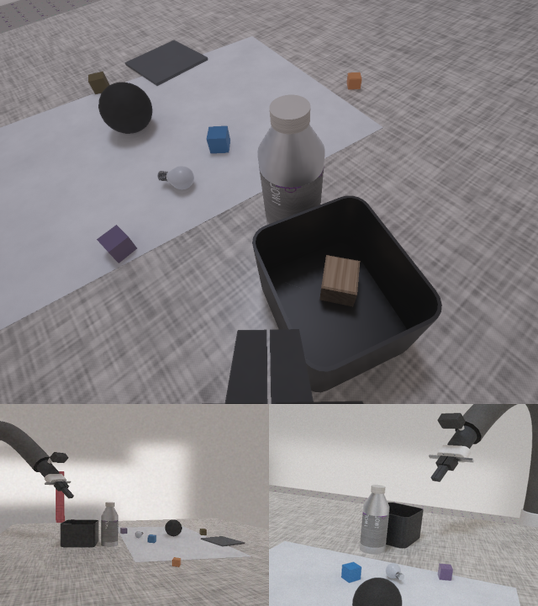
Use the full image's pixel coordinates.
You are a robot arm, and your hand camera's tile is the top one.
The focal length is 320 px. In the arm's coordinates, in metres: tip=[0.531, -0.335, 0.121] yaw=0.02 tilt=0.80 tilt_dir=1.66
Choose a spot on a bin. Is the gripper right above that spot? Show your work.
Bin: pixel (335, 324)
Spot straight below the gripper: (283, 400)
Offset right in the image ≈ 0.047 m
Offset up in the image ≈ 0.054 m
Image right, in the arm's axes = (cos(yaw), sin(yaw)) = (cos(0.02), sin(0.02)) = (1.000, 0.020)
Image up, in the arm's axes = (-sin(yaw), cos(yaw)) = (-0.020, 1.000)
Move = offset right · image right + offset up · image up = 0.047 · (1.000, 0.020) + 0.054 · (-0.020, 1.000) = (0.046, 0.055) m
New position = tip + move = (0.531, -0.335) + (0.046, 0.055) = (0.577, -0.280) m
Distance to move = √(0.046² + 0.055²) = 0.072 m
Lined up (within 0.02 m)? 0.072 ≥ 0.02, so no
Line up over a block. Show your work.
Block: pixel (340, 280)
Spot straight below the gripper: (283, 400)
Offset right in the image ≈ 0.052 m
Offset up in the image ≈ 0.080 m
Image right, in the arm's axes = (cos(yaw), sin(yaw)) = (cos(0.02), sin(0.02)) = (1.000, 0.020)
Image up, in the arm's axes = (-sin(yaw), cos(yaw)) = (-0.020, 1.000)
Move = offset right · image right + offset up · image up = 0.052 · (1.000, 0.020) + 0.080 · (-0.020, 1.000) = (0.050, 0.081) m
New position = tip + move = (0.531, -0.335) + (0.050, 0.081) = (0.581, -0.254) m
Distance to move = √(0.050² + 0.081²) = 0.095 m
Lined up already (within 0.02 m)? 0.095 ≥ 0.02, so no
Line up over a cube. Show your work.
Cube: pixel (117, 243)
Spot straight below the gripper: (283, 400)
Offset right in the image ≈ -0.154 m
Offset up in the image ≈ 0.132 m
Image right, in the arm's axes = (cos(yaw), sin(yaw)) = (cos(0.02), sin(0.02)) = (1.000, 0.020)
Image up, in the arm's axes = (-sin(yaw), cos(yaw)) = (-0.020, 1.000)
Move = offset right · image right + offset up · image up = -0.154 · (1.000, 0.020) + 0.132 · (-0.020, 1.000) = (-0.157, 0.129) m
New position = tip + move = (0.531, -0.335) + (-0.157, 0.129) = (0.374, -0.206) m
Distance to move = √((-0.157)² + 0.129²) = 0.203 m
Lined up already (within 0.02 m)? 0.203 ≥ 0.02, so no
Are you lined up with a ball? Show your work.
Ball: pixel (125, 108)
Spot straight below the gripper: (283, 400)
Offset right in the image ≈ -0.182 m
Offset up in the image ≈ 0.315 m
Image right, in the arm's axes = (cos(yaw), sin(yaw)) = (cos(0.02), sin(0.02)) = (1.000, 0.020)
Image up, in the arm's axes = (-sin(yaw), cos(yaw)) = (-0.020, 1.000)
Move = offset right · image right + offset up · image up = -0.182 · (1.000, 0.020) + 0.315 · (-0.020, 1.000) = (-0.188, 0.311) m
New position = tip + move = (0.531, -0.335) + (-0.188, 0.311) = (0.343, -0.024) m
Distance to move = √((-0.188)² + 0.311²) = 0.363 m
Lined up (within 0.02 m)? 0.363 ≥ 0.02, so no
